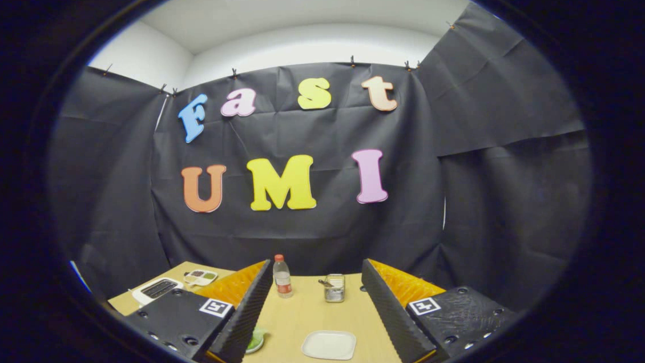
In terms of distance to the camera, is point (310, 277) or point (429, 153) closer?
point (310, 277)

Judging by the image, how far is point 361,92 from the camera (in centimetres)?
94.3

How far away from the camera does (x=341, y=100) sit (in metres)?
0.948

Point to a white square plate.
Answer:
(329,345)

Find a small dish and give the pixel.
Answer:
(255, 340)

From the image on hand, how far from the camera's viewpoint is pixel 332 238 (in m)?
0.907

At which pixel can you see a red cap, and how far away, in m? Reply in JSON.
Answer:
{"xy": [279, 258], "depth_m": 0.583}

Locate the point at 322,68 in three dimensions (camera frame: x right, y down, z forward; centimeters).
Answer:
(0.6, -82.2, 95.6)

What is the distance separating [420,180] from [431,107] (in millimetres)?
509

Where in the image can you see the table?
[296, 322]

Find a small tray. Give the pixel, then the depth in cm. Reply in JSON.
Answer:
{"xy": [201, 276], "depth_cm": 62.9}

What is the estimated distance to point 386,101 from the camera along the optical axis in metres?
0.927

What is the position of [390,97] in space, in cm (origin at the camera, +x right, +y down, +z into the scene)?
(40.4, -57.4, 93.0)

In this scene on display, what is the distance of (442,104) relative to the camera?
755mm

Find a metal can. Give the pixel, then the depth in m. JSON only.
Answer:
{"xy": [335, 288], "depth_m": 0.555}

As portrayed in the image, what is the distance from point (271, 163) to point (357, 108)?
58.2 cm

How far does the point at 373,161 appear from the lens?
0.918m

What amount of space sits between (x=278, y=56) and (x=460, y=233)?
168.8cm

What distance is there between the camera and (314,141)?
37.28 inches

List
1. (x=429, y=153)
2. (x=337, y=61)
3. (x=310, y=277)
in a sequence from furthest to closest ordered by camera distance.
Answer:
(x=337, y=61), (x=429, y=153), (x=310, y=277)

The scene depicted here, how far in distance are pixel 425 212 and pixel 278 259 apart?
0.772 metres

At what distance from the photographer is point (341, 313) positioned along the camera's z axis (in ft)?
1.511

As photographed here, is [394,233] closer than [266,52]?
Yes
